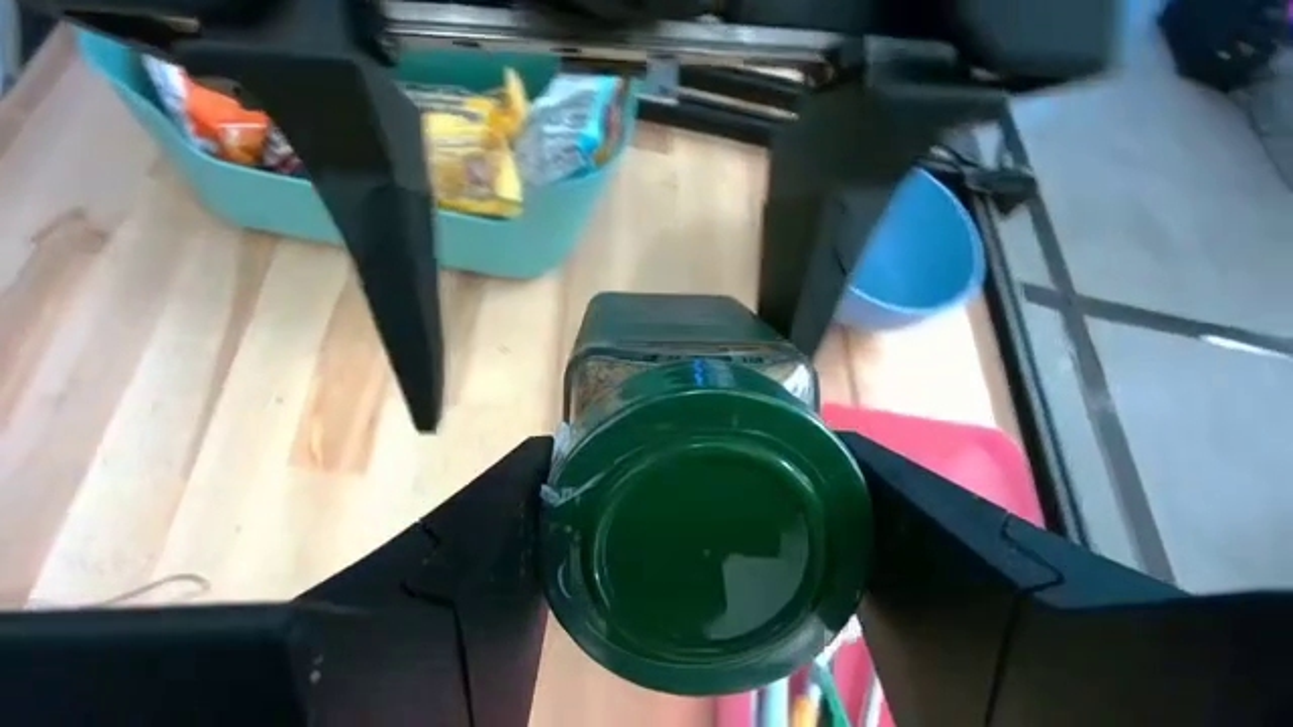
How far into the scene is the green lid, counting from the camera? A rough figure will do.
Maybe 3 in.

